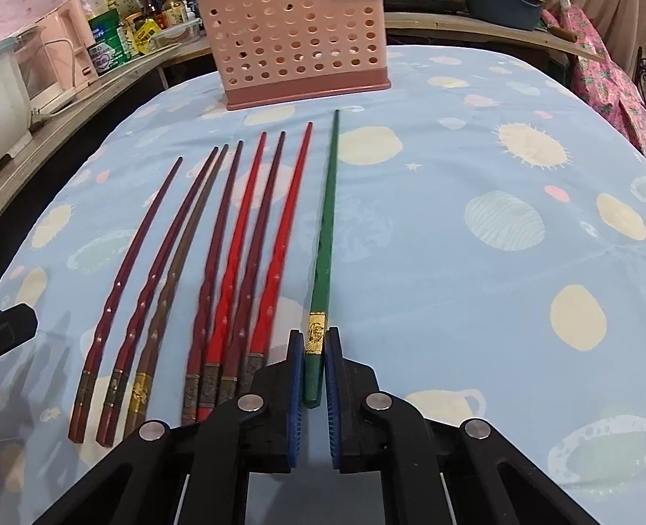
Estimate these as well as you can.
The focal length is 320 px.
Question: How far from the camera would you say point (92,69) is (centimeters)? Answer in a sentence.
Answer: Seen from the camera, point (92,69) lies at a depth of 52 centimeters.

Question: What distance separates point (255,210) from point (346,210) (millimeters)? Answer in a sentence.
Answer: Going straight from point (255,210) to point (346,210) covers 57 millimeters.

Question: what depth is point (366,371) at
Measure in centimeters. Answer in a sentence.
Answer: The distance between the lens and point (366,371) is 9 centimeters.

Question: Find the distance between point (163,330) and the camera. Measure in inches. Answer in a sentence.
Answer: Point (163,330) lies at roughly 6 inches from the camera.

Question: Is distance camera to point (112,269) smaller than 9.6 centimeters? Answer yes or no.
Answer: No

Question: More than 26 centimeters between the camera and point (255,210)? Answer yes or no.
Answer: No

